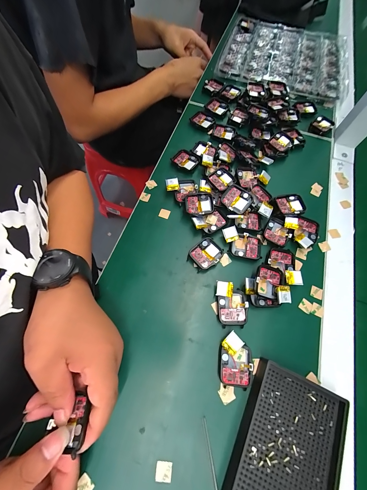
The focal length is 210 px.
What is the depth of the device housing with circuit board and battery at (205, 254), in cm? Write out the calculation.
Endpoints: (195, 265), (218, 245)
Physical span: about 4.3 cm
Span in the image = sqrt((218 - 195)^2 + (265 - 245)^2) = 30 px
Distance from the camera = focal length * physical span / span in the image = 210 * 4.3 / 30 = 30.1 cm
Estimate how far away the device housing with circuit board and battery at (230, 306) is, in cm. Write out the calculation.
Endpoints: (231, 282), (231, 326)
Physical span: about 5.7 cm
Span in the image = 326 - 282 = 44 px
Distance from the camera = focal length * physical span / span in the image = 210 * 5.7 / 44 = 27.2 cm
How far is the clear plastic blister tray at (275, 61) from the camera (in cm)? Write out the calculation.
Endpoints: (226, 41), (346, 75)
Physical span: about 29.6 cm
Span in the image = sqrt((346 - 226)^2 + (75 - 41)^2) = 125 px
Distance from the camera = focal length * physical span / span in the image = 210 * 29.6 / 125 = 49.7 cm
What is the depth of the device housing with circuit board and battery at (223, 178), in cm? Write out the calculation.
Endpoints: (212, 186), (229, 172)
Physical span: about 3.5 cm
Span in the image = sqrt((229 - 212)^2 + (186 - 172)^2) = 22 px
Distance from the camera = focal length * physical span / span in the image = 210 * 3.5 / 22 = 33.4 cm
